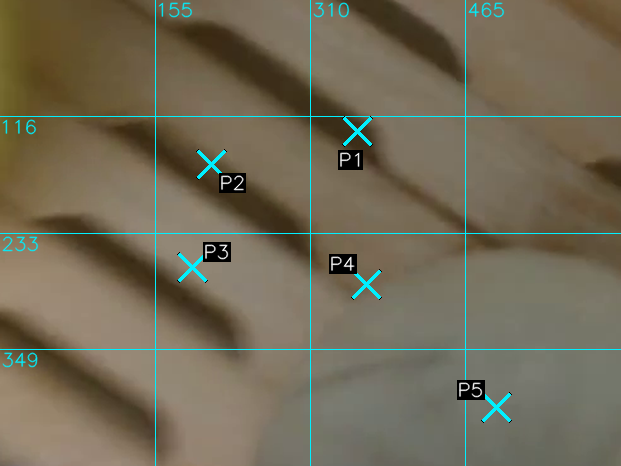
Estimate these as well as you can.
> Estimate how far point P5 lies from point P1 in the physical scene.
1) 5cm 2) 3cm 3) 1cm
1) 5cm
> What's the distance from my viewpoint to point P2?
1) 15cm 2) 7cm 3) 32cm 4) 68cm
1) 15cm
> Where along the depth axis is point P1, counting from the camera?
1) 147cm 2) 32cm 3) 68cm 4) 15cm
4) 15cm
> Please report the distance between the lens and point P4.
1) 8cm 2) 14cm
2) 14cm
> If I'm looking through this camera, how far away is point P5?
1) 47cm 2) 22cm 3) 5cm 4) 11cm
4) 11cm
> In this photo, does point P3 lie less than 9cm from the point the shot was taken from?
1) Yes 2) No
2) No
